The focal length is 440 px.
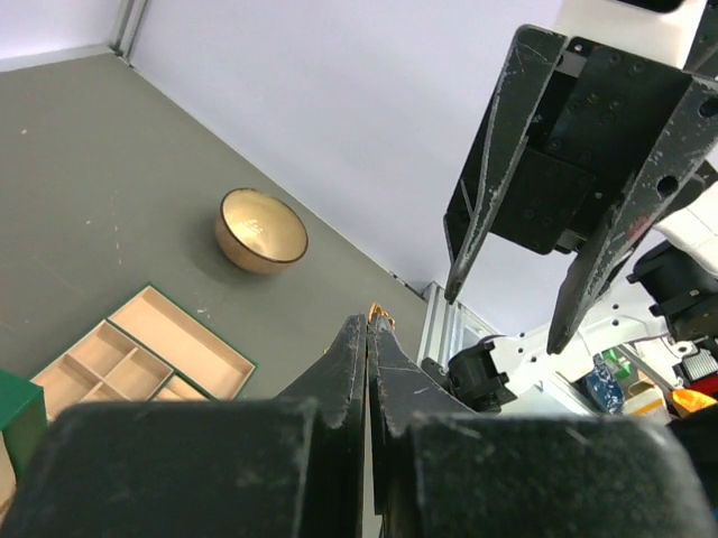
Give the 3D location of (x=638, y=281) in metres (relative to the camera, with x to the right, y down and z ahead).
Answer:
(0.315, 0.014, 0.498)

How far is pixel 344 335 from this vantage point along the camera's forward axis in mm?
122

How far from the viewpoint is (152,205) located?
1.899 feet

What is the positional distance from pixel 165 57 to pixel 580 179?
808 millimetres

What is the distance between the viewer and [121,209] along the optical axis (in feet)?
1.790

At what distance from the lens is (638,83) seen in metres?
0.185

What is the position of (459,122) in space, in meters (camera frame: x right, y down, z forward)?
(0.157, -0.244, 0.725)

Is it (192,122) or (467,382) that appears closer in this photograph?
(467,382)

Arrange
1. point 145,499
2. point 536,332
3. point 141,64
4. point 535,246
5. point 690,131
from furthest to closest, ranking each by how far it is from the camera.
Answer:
point 141,64 → point 536,332 → point 535,246 → point 690,131 → point 145,499

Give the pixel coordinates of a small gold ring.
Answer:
[379,311]

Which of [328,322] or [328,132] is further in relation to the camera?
[328,132]

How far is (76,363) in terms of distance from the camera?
392mm

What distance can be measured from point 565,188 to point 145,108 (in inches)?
27.14

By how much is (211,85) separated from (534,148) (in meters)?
0.730

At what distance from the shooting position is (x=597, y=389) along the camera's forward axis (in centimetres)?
101.9

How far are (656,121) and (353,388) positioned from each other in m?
0.188

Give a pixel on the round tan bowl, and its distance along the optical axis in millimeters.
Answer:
(260, 230), 644 millimeters

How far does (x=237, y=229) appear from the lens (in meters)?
0.622

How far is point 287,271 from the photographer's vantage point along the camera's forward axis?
0.663 meters
